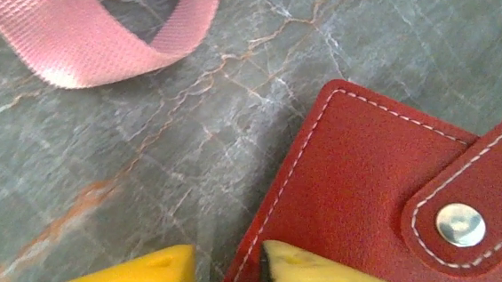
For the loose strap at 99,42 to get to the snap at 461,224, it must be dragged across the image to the right.
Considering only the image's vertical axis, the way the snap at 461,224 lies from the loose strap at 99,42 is down.
